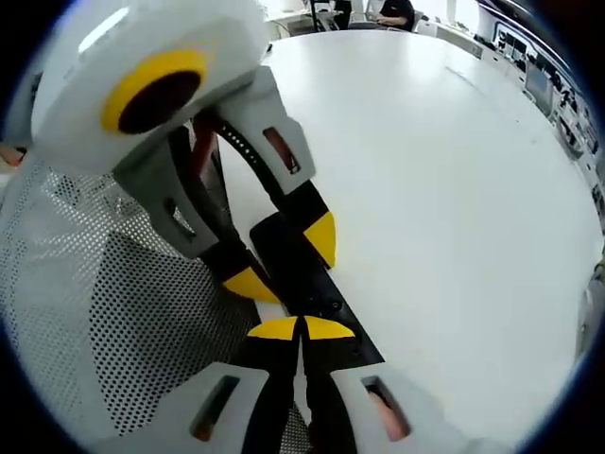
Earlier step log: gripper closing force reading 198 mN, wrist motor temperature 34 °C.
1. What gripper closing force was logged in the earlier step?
198 mN
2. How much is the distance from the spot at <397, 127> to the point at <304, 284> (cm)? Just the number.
22.3
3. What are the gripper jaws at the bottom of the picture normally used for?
Grasping and holding objects
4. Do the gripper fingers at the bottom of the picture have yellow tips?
Yes, they do
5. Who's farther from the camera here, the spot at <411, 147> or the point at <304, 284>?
spot at <411, 147>
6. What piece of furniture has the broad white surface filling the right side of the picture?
Table
